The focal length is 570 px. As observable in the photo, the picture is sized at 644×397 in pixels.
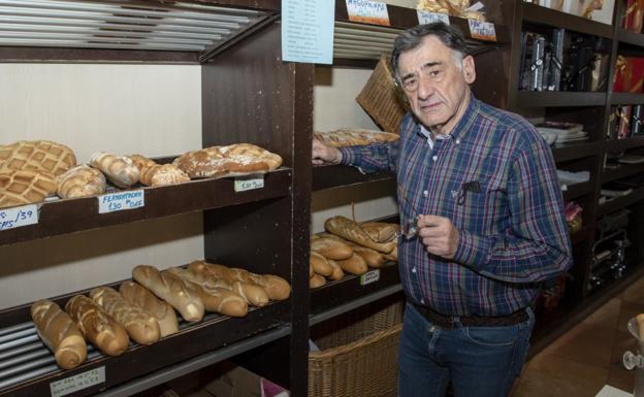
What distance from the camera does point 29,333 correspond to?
1.52 meters

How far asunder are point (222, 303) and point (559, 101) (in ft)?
7.51

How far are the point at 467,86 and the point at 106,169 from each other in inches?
40.0

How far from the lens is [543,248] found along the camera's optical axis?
1.53 m

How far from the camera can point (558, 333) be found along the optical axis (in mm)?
3486

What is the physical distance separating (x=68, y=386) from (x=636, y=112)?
4252 mm

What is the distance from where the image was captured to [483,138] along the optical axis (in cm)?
158

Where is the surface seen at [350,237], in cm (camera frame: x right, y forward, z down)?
(12, 230, 16)

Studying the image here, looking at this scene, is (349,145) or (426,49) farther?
(349,145)

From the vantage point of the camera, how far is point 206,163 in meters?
1.47

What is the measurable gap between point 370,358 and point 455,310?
671 mm

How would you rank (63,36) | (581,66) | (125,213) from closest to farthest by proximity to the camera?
(125,213) < (63,36) < (581,66)

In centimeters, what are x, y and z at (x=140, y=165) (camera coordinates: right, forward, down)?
(-47, 147, -9)

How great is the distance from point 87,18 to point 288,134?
590 millimetres

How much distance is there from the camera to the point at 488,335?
1.65 m

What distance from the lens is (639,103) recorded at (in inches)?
163

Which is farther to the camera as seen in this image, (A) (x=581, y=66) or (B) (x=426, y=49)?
(A) (x=581, y=66)

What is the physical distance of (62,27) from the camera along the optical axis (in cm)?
144

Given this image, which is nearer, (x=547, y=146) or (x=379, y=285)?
(x=547, y=146)

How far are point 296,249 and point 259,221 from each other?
0.51 ft

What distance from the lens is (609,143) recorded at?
3.71 metres

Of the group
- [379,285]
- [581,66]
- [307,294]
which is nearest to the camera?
[307,294]

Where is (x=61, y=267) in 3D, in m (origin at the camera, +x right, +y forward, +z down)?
(-0.79, 1.74, 0.21)
